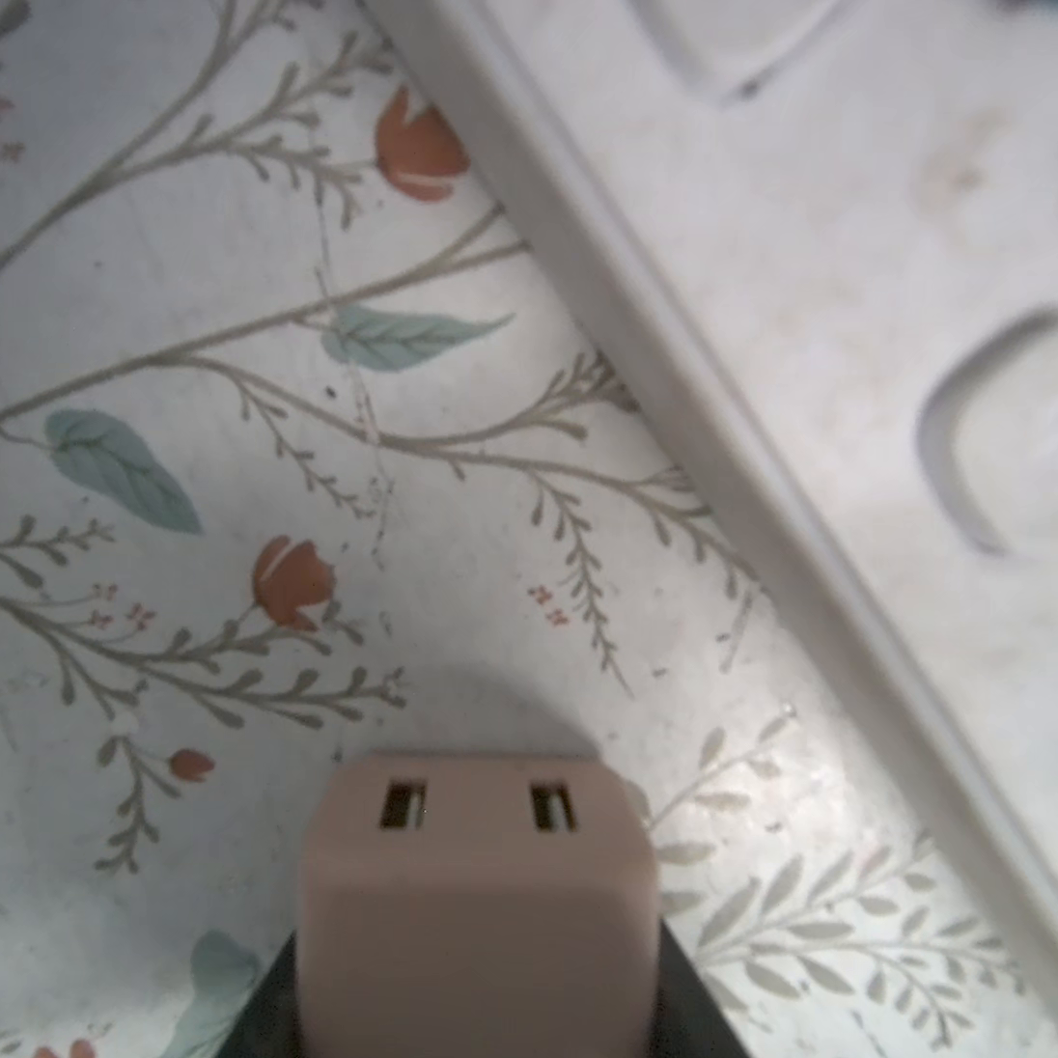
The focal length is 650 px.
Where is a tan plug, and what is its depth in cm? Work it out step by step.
Location: (481, 869)
Opposite edges: (296, 953), (657, 956)
Size in pixels = sqrt((657 - 296)^2 + (956 - 953)^2) = 361 px
True size ≈ 3.9 cm
Distance = focal length * true size / size in pixels = 650 * 3.9 / 361 = 7.0 cm
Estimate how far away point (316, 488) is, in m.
0.09
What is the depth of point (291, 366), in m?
0.08
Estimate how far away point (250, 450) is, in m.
0.09
